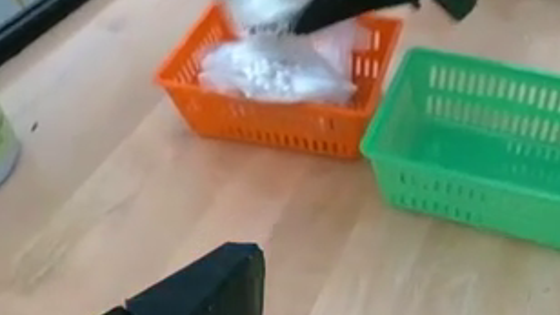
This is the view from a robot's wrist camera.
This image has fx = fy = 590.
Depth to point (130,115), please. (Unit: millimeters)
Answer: Its depth is about 484 mm.
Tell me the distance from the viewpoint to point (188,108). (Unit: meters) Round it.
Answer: It's about 0.43 m away.
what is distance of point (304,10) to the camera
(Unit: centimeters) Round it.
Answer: I'd estimate 36 cm.
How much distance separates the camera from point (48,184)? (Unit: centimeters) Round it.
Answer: Its depth is about 44 cm.
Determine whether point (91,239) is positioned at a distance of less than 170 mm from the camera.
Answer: no
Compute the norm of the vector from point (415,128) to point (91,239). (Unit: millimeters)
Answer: The distance is about 232 mm.
